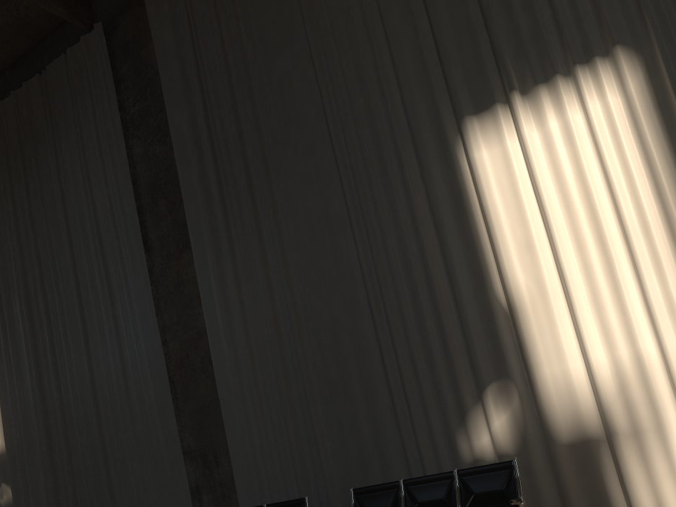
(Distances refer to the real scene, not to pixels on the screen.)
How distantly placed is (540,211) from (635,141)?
1.06m

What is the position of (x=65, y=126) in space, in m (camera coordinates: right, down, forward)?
(-4.56, -2.10, 10.86)

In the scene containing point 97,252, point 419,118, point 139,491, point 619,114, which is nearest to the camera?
point 619,114

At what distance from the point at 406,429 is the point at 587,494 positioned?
2.00 m

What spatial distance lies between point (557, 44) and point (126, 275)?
6.70 m

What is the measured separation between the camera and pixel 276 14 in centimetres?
878

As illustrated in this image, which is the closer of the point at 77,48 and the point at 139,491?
the point at 139,491

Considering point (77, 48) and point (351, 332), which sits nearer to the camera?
point (351, 332)

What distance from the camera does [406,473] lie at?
6940 millimetres

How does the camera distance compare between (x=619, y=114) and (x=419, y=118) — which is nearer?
(x=619, y=114)

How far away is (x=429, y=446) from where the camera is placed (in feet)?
22.4

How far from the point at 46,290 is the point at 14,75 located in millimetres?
4236

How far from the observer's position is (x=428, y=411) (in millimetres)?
6844

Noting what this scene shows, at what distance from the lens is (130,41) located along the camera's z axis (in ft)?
34.4

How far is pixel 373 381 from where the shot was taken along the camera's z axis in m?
7.26

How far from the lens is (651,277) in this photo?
5951mm

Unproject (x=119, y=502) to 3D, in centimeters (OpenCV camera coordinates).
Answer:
(-335, 379, 919)

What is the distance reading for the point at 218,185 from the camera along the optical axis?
350 inches

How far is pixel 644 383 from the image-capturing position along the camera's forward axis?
581 centimetres

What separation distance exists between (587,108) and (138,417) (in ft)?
23.6

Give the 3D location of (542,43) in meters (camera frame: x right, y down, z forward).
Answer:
(2.11, -2.13, 6.83)

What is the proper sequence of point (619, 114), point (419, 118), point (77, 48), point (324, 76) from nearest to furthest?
point (619, 114)
point (419, 118)
point (324, 76)
point (77, 48)

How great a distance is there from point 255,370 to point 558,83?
4.87m
